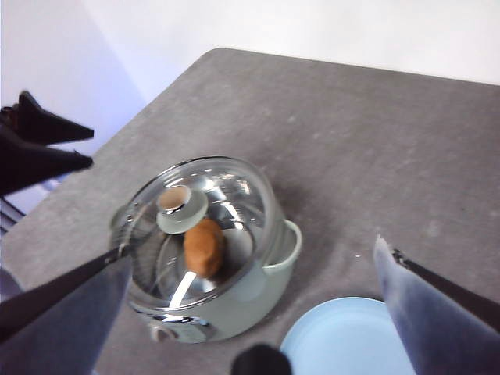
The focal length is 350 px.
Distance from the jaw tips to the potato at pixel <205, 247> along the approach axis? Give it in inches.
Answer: 12.0in forward.
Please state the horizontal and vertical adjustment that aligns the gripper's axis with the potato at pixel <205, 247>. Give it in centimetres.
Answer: You'd move 6.9cm left and 18.0cm down.
